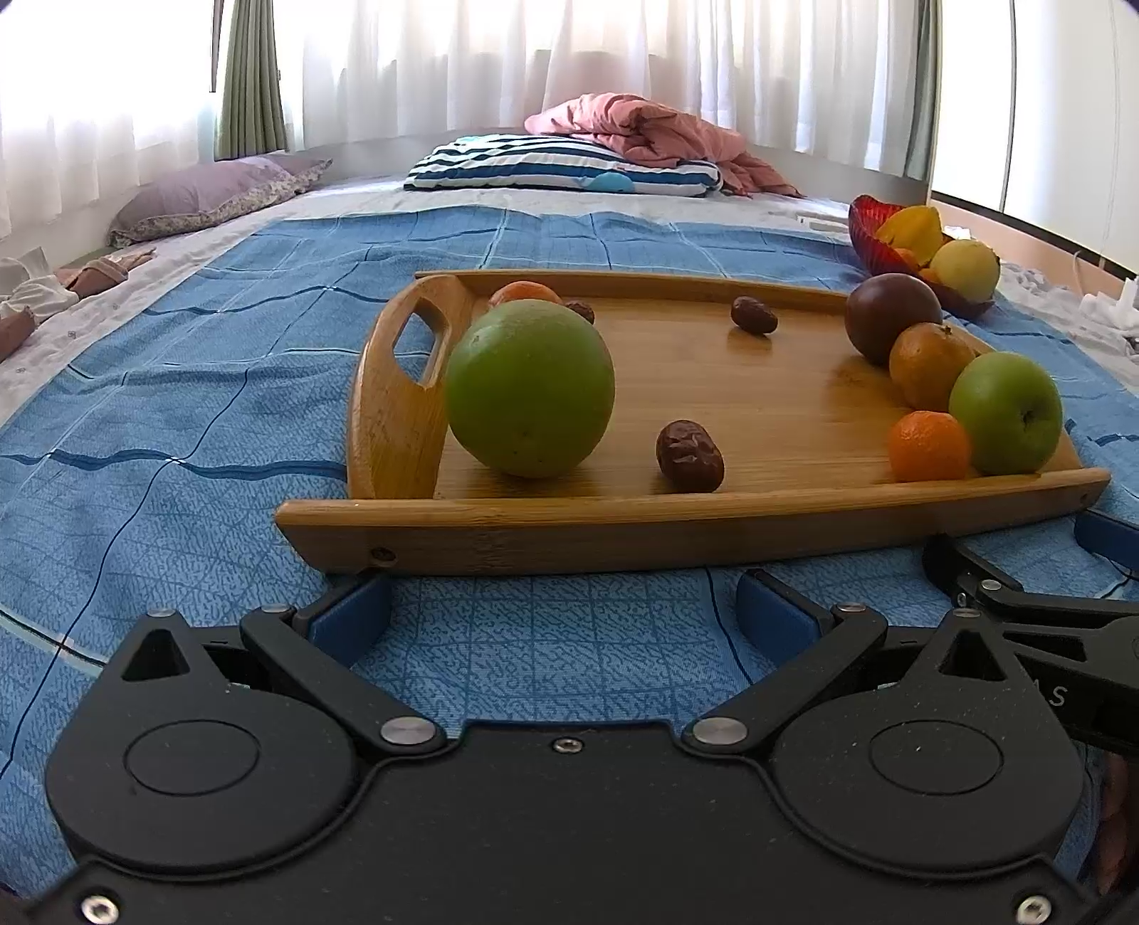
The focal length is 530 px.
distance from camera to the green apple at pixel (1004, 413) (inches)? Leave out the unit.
6.8

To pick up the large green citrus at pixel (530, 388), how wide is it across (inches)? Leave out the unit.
2.2

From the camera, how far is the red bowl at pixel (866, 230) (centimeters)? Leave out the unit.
53.8

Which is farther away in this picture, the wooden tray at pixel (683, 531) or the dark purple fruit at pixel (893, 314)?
dark purple fruit

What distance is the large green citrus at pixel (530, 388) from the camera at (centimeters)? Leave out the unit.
16.0

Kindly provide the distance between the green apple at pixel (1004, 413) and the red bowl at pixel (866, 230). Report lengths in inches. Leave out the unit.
18.9

